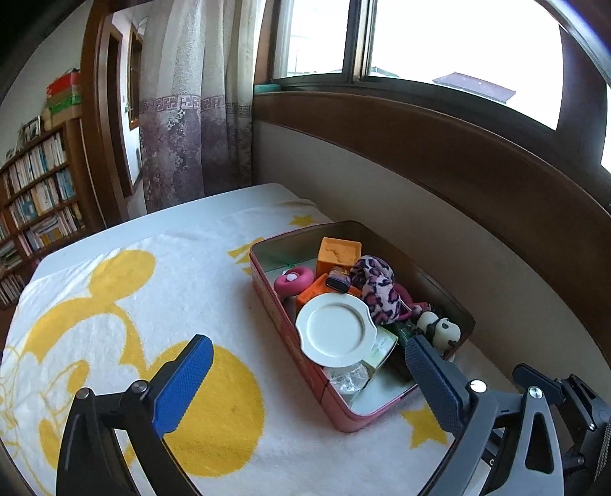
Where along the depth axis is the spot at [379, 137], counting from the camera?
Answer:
About 332 mm from the camera.
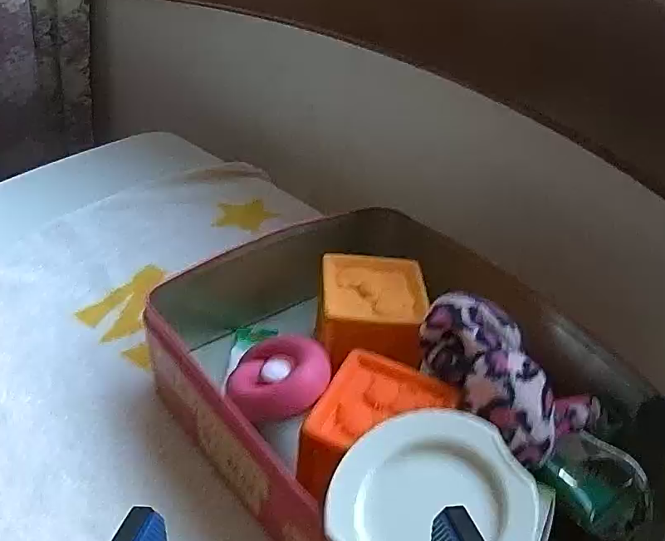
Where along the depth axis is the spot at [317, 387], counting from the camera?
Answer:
About 199 mm from the camera.
